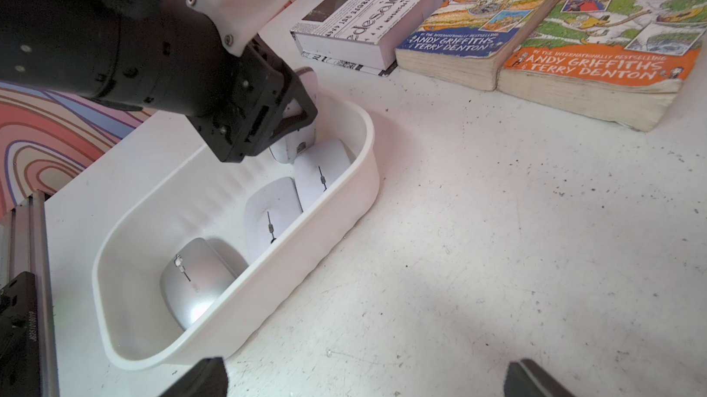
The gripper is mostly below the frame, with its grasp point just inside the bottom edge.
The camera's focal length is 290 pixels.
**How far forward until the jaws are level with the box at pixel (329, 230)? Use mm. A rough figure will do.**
143 millimetres

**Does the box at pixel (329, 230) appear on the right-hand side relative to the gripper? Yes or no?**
no

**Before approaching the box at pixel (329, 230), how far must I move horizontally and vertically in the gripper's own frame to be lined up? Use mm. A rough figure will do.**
left: 36 millimetres / down: 32 millimetres

